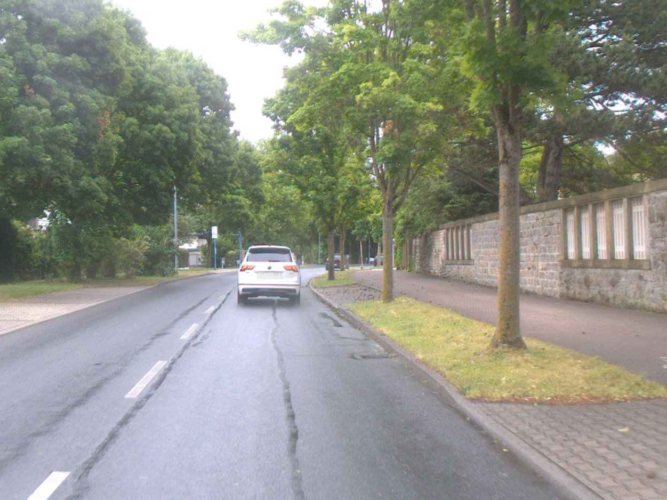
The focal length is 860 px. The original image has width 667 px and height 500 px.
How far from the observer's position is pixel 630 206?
1824 centimetres

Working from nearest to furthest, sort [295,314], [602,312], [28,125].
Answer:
[602,312] → [295,314] → [28,125]

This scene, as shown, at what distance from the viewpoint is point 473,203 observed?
3836cm

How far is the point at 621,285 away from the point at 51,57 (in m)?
16.3

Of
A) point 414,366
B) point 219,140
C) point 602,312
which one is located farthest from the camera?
point 219,140

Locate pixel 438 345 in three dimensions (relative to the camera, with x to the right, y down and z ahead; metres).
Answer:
(1.58, 1.37, 13.11)

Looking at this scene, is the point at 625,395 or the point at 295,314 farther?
the point at 295,314

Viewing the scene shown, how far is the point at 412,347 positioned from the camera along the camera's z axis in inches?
517

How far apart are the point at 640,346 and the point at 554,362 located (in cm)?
218

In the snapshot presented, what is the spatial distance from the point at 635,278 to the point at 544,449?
39.3 ft

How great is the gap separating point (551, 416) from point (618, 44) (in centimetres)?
1993

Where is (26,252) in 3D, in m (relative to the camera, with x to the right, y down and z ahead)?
(-15.00, 0.10, 41.31)

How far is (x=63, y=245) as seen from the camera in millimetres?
34527

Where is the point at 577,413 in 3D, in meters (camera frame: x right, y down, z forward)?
(2.22, 1.42, 8.01)

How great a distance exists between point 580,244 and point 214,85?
35.7m

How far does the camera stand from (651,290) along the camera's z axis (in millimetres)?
17169

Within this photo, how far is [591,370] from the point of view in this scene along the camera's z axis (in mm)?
9748

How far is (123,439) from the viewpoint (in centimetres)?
696

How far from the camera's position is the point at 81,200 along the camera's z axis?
25066mm

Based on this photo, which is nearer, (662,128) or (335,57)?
(335,57)

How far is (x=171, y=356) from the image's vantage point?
12.5 m

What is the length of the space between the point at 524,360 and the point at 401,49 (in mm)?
11096

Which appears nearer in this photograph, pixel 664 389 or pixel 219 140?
pixel 664 389
